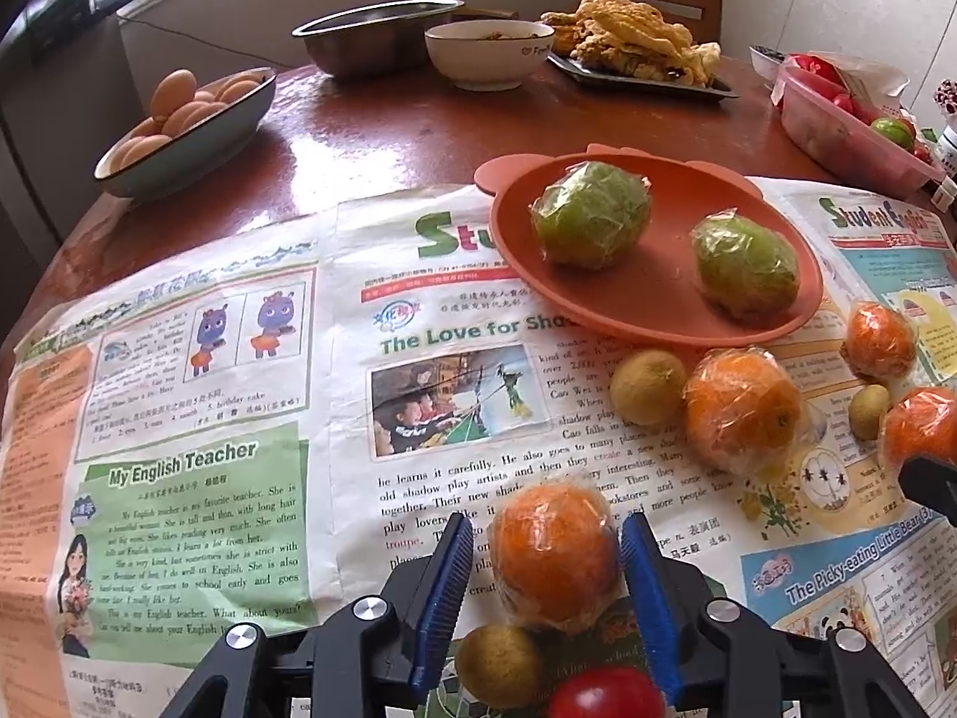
If the robot grabbed the orange fruit at (550, 538) when it meant to grab the newspaper at (267, 418), did it err to the left or right?
Right.
One person says the orange fruit at (550, 538) is left of the newspaper at (267, 418) in the camera view; another says right. Which word did the correct person use: left or right?
Right.
If the photo were flipped upside down, which of the orange fruit at (550, 538) or the newspaper at (267, 418) would end up nearer the bottom edge?
The newspaper.
Which way should the wrist camera pan, right or left, to bring the salmon-coloured plate at (646, 298) to the middle of the image?
Right.
